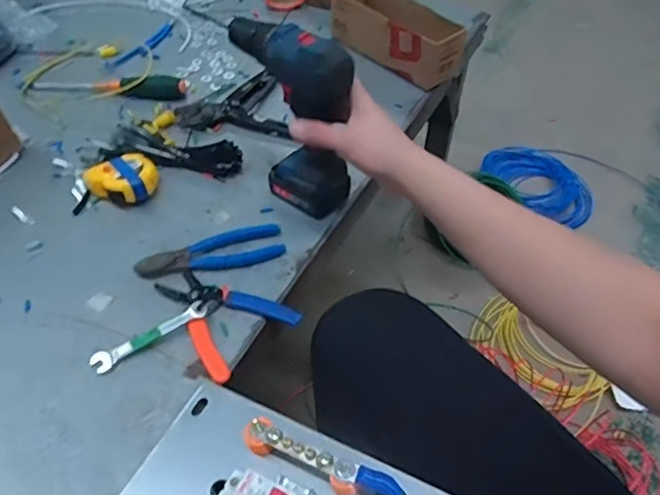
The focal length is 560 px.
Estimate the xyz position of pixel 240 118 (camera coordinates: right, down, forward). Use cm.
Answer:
(-13.1, -19.0, 83.7)

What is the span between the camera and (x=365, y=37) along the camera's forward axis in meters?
0.956

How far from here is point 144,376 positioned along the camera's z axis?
57.5cm

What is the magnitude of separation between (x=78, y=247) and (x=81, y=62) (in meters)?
0.425

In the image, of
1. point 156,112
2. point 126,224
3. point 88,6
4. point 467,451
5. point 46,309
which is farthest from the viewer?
point 88,6

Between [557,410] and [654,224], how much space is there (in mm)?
654

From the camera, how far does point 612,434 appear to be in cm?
94.9

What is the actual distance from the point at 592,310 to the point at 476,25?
0.817m

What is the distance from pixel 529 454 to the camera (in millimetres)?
486

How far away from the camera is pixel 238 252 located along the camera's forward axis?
0.667 m

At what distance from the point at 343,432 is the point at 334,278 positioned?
71.3cm

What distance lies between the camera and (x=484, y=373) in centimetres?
53.6

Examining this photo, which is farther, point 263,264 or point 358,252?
point 358,252

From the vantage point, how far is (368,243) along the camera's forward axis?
3.946 feet

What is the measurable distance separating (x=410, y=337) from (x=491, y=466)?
138 mm

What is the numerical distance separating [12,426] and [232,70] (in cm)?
62.3

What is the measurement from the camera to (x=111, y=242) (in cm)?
68.6

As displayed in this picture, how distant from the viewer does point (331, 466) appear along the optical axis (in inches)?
17.90

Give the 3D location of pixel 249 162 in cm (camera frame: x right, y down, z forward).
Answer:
(-11.1, -11.8, 79.2)

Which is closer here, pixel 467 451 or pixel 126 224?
pixel 467 451

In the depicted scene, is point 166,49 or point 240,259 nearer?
point 240,259

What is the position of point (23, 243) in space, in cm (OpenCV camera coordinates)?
(-36.0, -0.4, 69.2)

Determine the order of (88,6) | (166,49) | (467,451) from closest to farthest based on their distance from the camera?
(467,451) → (166,49) → (88,6)
